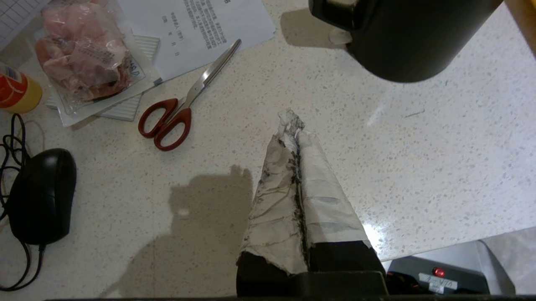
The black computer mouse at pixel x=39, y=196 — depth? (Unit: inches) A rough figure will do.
13 inches.
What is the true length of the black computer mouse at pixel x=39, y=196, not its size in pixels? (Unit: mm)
115 millimetres.
